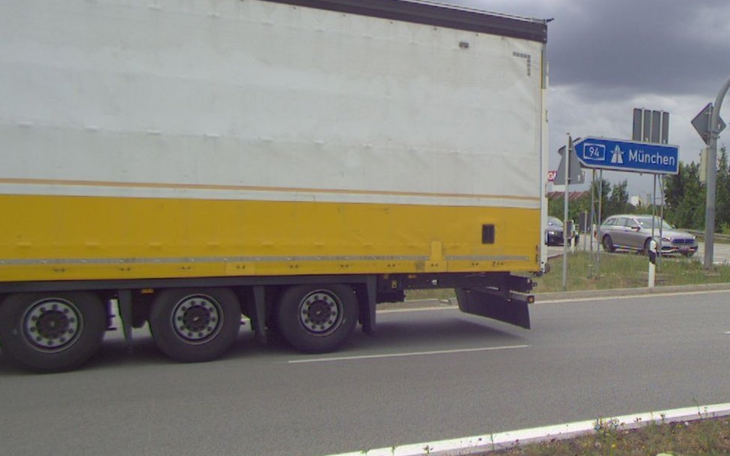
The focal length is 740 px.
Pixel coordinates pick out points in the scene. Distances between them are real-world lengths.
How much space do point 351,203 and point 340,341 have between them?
1.61 metres

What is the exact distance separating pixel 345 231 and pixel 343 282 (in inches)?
22.6

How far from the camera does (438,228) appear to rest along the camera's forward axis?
9103 mm

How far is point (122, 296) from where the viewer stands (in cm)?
973

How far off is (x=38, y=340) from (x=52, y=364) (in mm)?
1777

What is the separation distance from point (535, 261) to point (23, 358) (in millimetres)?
5812

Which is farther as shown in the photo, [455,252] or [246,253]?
[455,252]

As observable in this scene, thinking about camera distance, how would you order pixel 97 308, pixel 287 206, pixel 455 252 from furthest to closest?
pixel 455 252 → pixel 287 206 → pixel 97 308

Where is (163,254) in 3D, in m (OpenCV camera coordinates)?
(-2.03, 0.27, 8.29)

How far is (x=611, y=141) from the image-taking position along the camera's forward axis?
18.4m

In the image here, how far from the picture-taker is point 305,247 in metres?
8.62

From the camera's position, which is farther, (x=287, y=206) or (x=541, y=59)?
(x=541, y=59)

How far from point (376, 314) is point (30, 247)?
3.55m

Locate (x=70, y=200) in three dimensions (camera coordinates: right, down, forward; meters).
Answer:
(-2.78, -0.26, 7.93)

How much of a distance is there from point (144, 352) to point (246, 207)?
5.71 ft

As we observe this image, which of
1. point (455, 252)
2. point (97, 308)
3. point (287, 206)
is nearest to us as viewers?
point (97, 308)

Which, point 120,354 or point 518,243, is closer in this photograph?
point 120,354

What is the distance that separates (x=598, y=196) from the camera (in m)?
64.3

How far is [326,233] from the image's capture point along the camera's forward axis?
8692 millimetres

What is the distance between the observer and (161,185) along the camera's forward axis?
8195 millimetres

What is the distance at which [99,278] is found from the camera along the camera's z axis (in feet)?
26.4

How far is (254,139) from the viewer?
332 inches

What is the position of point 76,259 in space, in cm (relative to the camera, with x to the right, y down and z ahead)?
(-275, 29, 796)
